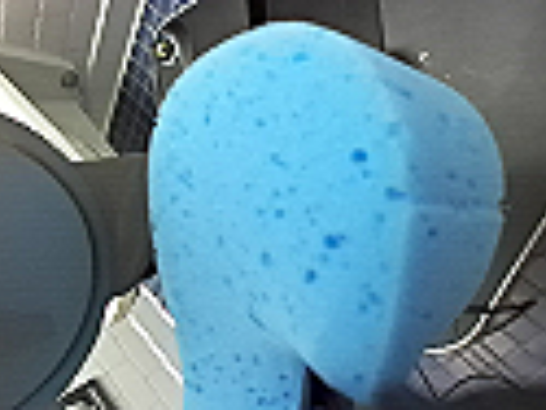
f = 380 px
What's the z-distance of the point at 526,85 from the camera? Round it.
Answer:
37 centimetres
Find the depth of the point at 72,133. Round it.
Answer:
102 centimetres
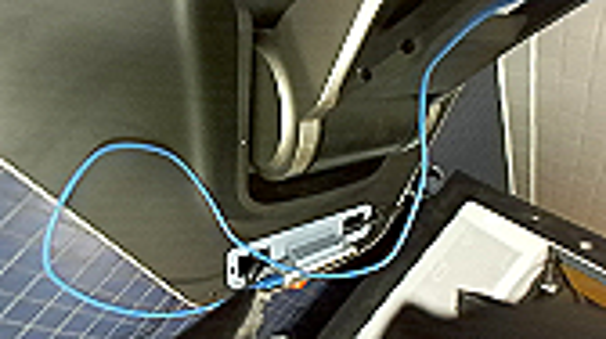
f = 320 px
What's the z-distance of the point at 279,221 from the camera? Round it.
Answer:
38 centimetres
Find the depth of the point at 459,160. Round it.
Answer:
136 centimetres
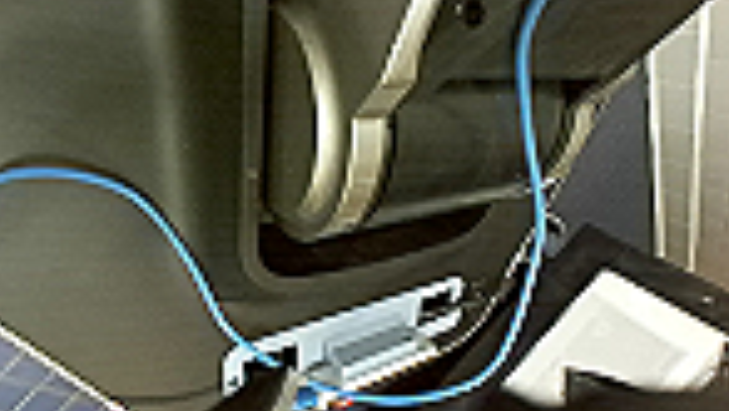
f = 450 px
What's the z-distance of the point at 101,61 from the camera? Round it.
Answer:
20 centimetres
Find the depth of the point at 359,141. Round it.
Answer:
18 centimetres
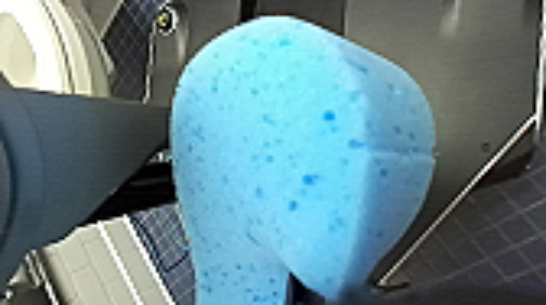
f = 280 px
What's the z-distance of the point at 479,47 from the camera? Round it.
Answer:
34 centimetres
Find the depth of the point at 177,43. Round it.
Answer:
58 centimetres
